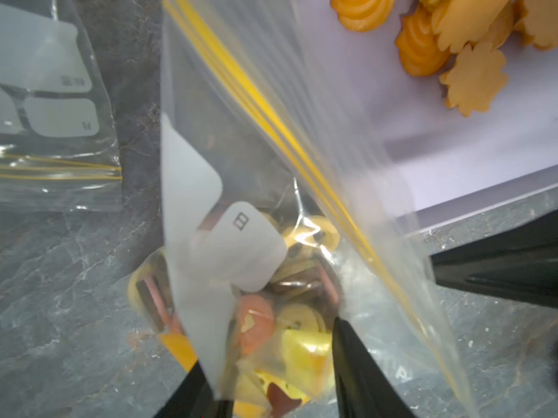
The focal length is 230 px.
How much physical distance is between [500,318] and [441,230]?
10.8cm

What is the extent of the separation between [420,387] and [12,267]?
0.322m

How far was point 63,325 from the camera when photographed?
16.1 centimetres

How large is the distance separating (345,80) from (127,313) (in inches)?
8.27

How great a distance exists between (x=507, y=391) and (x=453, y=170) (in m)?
0.221

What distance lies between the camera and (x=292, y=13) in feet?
0.463

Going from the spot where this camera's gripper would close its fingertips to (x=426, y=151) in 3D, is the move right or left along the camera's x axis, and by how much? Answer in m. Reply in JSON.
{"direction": "right", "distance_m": 0.106}

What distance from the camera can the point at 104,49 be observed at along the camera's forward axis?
0.441 ft

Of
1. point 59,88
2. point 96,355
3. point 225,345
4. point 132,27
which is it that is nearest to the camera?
point 225,345

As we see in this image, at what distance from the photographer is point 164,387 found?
0.179m

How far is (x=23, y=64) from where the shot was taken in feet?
0.326

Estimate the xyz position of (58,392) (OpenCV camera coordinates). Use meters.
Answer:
(-0.153, 0.119, 0.169)

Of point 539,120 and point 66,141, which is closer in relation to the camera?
point 66,141

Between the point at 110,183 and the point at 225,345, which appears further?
the point at 110,183

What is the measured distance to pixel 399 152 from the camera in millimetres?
166

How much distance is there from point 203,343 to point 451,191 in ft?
0.637

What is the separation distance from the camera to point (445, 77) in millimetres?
148

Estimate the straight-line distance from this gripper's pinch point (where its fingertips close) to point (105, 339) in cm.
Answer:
14.5

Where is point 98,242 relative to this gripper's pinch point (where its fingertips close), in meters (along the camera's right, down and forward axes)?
(-0.119, -0.028, 0.057)

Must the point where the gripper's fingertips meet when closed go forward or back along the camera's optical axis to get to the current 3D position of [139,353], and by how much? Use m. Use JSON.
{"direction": "forward", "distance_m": 0.075}

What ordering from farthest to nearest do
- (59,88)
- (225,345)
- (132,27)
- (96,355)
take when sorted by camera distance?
(96,355)
(132,27)
(59,88)
(225,345)

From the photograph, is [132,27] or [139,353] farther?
[139,353]

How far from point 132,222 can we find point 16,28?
0.320 feet

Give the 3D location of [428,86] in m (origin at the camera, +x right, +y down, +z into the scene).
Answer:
(0.105, -0.081, 0.160)

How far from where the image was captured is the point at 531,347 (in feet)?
0.726

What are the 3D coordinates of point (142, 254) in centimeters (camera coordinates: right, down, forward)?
(-9.1, 2.8, 15.9)

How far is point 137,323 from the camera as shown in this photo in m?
0.167
